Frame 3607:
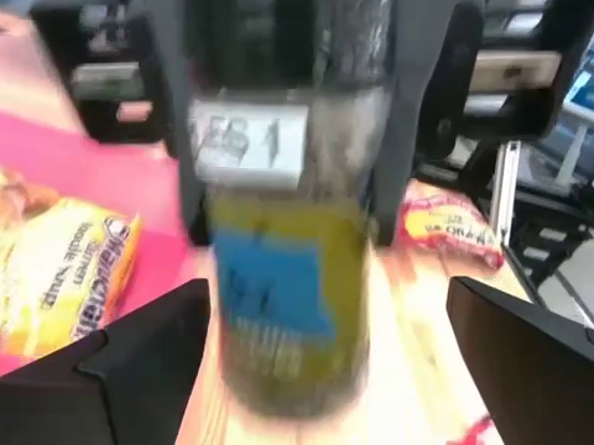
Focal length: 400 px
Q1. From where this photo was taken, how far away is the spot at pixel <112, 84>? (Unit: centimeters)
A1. 15 centimeters

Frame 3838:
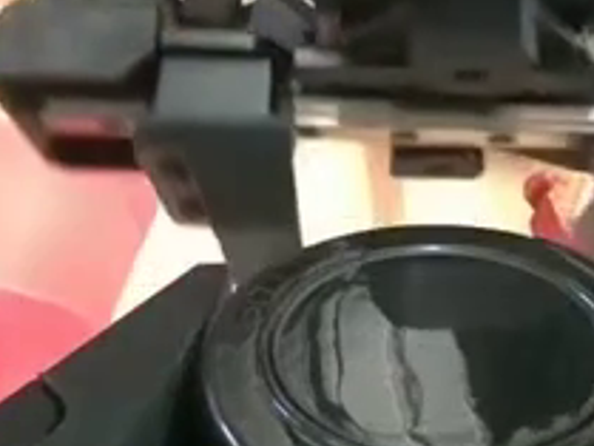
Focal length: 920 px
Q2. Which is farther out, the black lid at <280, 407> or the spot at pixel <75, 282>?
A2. the spot at pixel <75, 282>

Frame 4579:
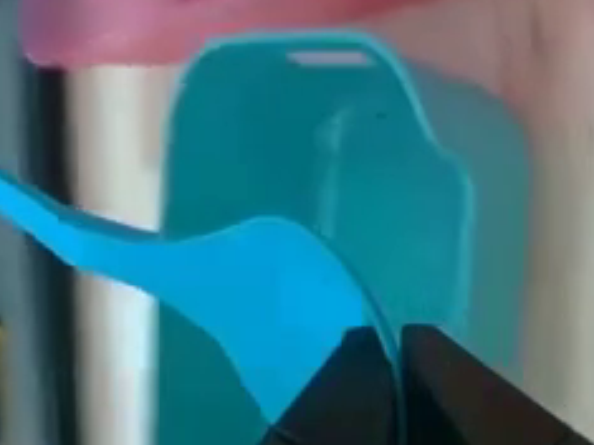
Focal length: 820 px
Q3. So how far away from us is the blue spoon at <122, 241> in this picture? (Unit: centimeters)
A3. 14 centimeters

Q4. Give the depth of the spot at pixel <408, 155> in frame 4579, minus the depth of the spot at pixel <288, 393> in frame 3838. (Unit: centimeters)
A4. 18 centimeters

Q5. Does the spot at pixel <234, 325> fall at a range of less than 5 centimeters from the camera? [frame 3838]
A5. no

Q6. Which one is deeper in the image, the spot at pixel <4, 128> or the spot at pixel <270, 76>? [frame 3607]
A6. the spot at pixel <4, 128>

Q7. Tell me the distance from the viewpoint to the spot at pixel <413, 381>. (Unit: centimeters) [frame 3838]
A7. 8 centimeters

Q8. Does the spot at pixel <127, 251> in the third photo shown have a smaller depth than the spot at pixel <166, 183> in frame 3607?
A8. yes

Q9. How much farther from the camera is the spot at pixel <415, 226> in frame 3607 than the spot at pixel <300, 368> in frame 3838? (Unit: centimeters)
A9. 35 centimeters

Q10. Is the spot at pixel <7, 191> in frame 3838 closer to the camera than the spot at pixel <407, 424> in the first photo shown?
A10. no

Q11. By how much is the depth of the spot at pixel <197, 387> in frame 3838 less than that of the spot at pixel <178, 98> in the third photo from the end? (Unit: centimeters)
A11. 2 centimeters

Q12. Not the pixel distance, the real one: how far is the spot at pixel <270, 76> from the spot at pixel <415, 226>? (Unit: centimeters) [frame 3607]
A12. 38 centimeters

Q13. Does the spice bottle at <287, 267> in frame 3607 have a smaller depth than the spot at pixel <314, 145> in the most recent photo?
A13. yes

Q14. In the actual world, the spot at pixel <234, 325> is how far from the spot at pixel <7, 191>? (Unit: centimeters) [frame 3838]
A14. 27 centimeters

